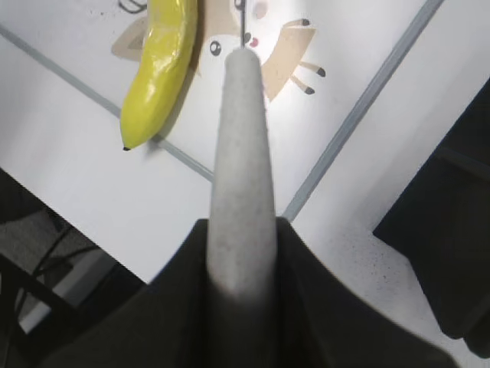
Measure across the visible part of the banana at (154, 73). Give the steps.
Actual size: about 3.4 cm
Edge pixels: (138, 69), (183, 80)
Apparent size = sqrt((183 - 138)^2 + (80 - 69)^2) = 46 px
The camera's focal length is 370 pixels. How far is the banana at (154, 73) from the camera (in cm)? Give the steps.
Depth = focal length * actual size / apparent size = 370 * 3.4 / 46 = 27.3 cm
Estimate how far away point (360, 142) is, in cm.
28.6
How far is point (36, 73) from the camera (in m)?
0.354
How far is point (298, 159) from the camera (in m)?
0.295
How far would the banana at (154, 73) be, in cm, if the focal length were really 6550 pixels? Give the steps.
Depth = focal length * actual size / apparent size = 6550 * 3.4 / 46 = 484.1 cm
